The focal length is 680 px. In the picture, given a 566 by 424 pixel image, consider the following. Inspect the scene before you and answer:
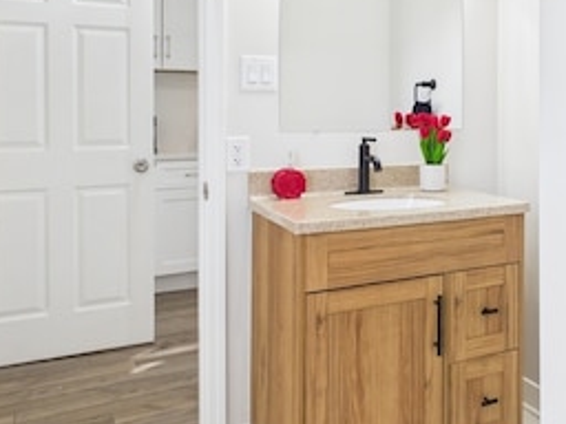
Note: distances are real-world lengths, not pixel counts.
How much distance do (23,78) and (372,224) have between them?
2.12 m

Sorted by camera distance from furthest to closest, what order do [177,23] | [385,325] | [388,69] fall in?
[177,23] > [388,69] > [385,325]

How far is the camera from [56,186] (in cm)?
351

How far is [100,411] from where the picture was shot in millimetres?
3012

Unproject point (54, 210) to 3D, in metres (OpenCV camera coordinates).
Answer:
(-1.00, -0.04, 3.53)

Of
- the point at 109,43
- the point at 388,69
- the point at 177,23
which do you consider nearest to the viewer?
the point at 388,69

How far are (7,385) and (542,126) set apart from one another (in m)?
2.80

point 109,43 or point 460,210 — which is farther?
point 109,43

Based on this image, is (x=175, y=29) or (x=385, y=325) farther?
(x=175, y=29)

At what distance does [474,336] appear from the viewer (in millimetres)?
2097

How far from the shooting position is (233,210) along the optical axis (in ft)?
7.96

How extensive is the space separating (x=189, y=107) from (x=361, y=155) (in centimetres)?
245

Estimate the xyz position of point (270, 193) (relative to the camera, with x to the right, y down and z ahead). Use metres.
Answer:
(-0.03, -0.07, 2.46)

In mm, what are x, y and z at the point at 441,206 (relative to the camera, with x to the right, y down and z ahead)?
(499, -16, 2129)

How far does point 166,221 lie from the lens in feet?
15.1

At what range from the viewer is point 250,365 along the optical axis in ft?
8.27

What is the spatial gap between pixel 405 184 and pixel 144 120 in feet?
5.04

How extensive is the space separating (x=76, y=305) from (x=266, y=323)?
1.61 m

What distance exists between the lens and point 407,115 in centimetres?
260

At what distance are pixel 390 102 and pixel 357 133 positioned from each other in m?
0.19

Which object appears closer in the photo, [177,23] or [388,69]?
[388,69]

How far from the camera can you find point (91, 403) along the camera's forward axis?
3101 millimetres

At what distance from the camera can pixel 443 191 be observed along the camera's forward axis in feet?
8.36
